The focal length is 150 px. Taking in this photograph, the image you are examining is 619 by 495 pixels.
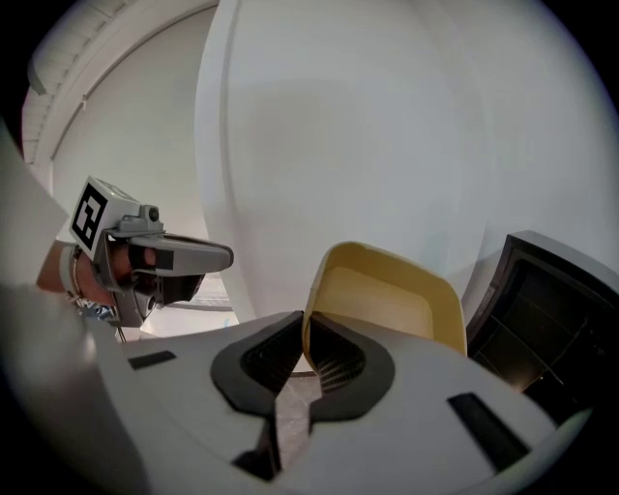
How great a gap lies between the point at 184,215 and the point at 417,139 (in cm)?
108.1

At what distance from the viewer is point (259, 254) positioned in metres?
0.48

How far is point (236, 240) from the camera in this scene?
1.513 ft

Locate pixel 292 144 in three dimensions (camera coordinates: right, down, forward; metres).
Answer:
(-0.052, -0.299, 0.382)

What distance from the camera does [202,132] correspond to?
13.09 inches

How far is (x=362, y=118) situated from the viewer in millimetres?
360

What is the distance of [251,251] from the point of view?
0.48 meters

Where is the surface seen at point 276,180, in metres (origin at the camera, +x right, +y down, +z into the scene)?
(-0.102, -0.196, 0.414)

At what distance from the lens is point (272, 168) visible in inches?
15.82

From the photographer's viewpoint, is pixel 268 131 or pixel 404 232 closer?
pixel 268 131

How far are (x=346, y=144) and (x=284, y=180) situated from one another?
22.1cm

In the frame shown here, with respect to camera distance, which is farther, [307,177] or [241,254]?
[241,254]

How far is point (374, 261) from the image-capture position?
13.3 cm

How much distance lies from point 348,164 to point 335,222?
0.19 metres

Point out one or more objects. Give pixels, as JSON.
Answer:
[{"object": "pale yellow rectangular plastic container", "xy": [387, 296]}]

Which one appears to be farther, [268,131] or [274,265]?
[274,265]

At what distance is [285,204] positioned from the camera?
43.9 cm

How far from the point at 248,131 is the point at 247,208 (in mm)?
243
